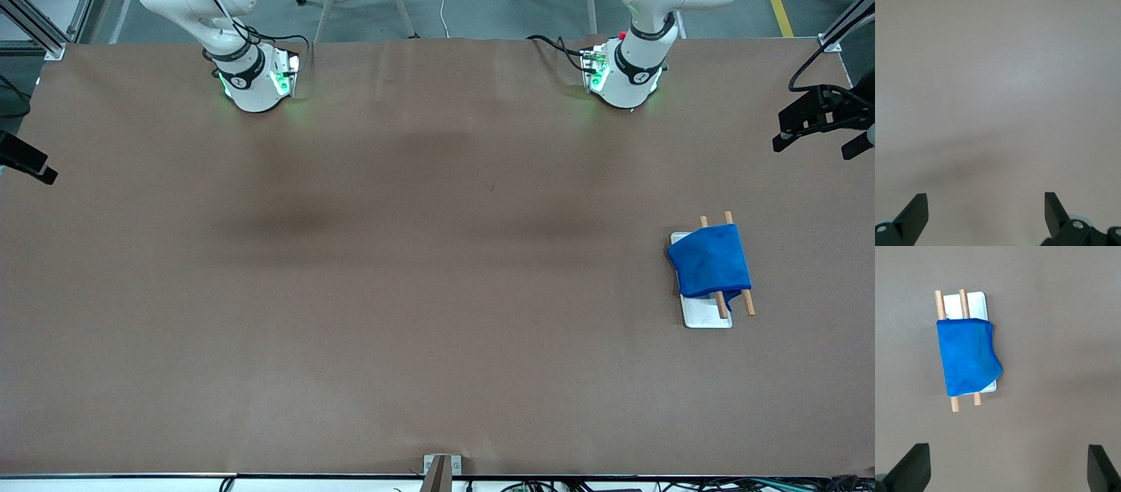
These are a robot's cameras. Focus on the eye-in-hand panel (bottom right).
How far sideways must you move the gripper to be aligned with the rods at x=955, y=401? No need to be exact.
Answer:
Left: 13 centimetres
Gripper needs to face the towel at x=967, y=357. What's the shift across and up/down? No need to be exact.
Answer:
Left: 11 centimetres and up: 3 centimetres
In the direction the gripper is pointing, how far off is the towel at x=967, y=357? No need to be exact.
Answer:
38 centimetres
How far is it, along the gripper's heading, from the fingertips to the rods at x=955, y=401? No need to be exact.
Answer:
38 centimetres
